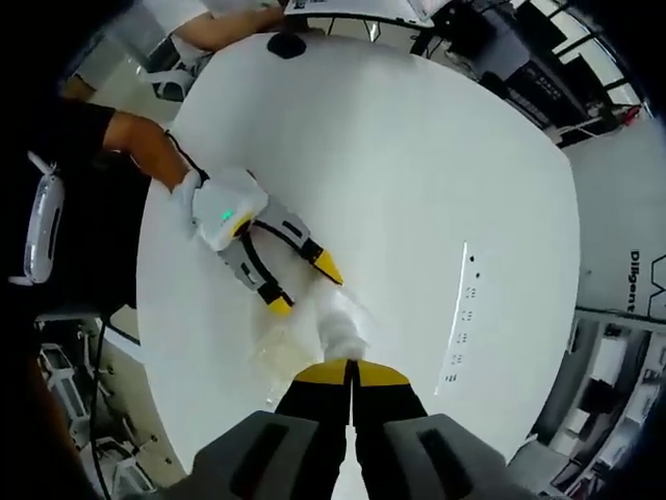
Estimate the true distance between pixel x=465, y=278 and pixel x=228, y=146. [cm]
44.4 centimetres.
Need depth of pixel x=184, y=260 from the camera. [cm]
26.5 centimetres.
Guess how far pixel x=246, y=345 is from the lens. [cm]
27.9 centimetres.
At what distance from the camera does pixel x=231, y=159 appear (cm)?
27.5 centimetres.
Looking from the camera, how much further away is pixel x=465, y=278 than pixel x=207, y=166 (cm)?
6.3 centimetres.
